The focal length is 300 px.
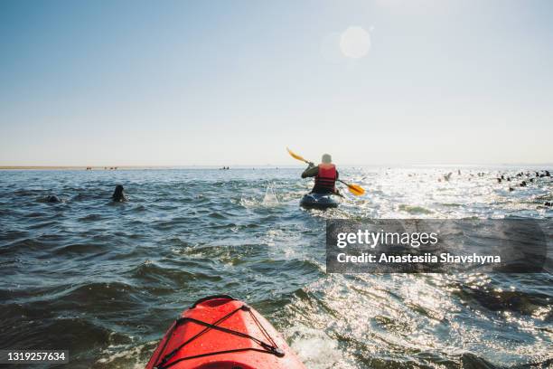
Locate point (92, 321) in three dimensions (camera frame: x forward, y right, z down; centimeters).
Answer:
(512, -313, 233)

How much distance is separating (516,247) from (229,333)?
32.9 feet

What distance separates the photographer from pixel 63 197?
21.0 metres

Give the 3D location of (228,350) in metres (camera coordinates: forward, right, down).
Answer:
(3.04, -0.49, 1.67)

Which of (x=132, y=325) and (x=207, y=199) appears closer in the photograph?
(x=132, y=325)

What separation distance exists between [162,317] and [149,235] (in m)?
6.21

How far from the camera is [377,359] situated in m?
4.20

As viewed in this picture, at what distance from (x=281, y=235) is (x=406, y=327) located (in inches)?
252

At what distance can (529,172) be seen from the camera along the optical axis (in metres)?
67.3

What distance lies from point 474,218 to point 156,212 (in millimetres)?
15811

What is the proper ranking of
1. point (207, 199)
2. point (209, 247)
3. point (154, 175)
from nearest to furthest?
point (209, 247) < point (207, 199) < point (154, 175)

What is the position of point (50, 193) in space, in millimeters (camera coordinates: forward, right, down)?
(23062, -17323, 726)

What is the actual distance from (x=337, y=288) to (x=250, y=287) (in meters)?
1.89

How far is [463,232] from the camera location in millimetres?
11500

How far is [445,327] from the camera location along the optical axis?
5027 mm

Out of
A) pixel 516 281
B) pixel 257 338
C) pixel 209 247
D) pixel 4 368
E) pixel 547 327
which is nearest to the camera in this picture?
pixel 257 338

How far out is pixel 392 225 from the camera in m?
12.8

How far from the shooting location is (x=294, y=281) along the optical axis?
6.86 m

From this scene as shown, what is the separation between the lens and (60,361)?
4.18 meters

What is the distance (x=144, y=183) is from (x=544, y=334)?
39315 millimetres

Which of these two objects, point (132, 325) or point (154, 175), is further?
point (154, 175)

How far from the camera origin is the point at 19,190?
25.9 m

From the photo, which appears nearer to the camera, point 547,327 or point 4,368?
point 4,368
